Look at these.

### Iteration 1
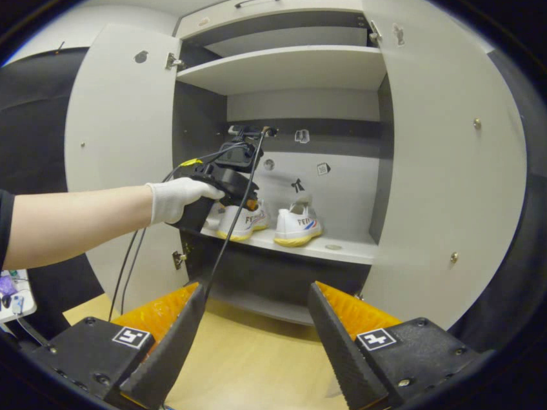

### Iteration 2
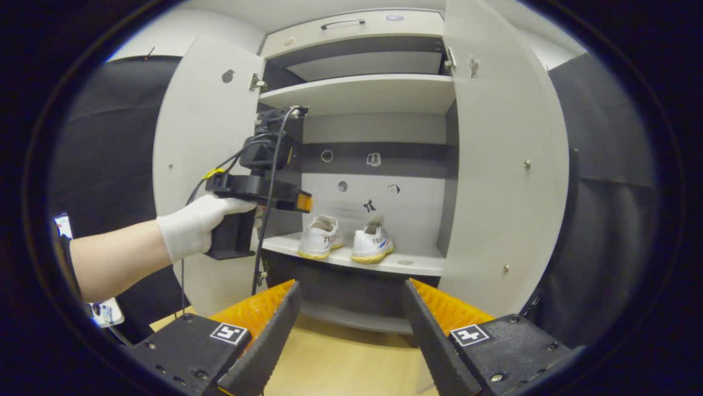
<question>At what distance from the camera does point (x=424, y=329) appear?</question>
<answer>Close to 0.087 m.</answer>
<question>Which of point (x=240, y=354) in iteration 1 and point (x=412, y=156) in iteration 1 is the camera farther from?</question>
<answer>Point (x=240, y=354) in iteration 1 lies farther out.</answer>
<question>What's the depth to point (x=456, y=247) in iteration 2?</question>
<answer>I'd say 0.300 m.</answer>
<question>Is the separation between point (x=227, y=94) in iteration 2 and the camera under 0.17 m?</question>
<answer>No.</answer>
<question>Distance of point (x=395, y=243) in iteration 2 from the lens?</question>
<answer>Roughly 0.648 m.</answer>
